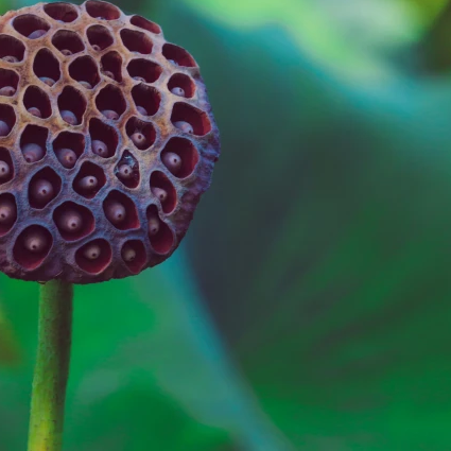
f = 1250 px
1. What's the depth of the green stem at (50,367) in this frame? (in centimetres)
46.6 cm
2. What's the depth of point (171,153) in this frame? (in centimetres)
46.0 cm
3. What's the depth of the lotus seed pod at (82,143) in this frame? (in centimetres)
44.6 cm
4. What's the depth of point (160,146) in this frame? (in centimetres)
45.4 cm
5. What's the depth of point (59,275) in this frame? (in centimetres)
43.8 cm
6. What's the depth of point (19,129) in this frame? (in centimetres)
43.9 cm
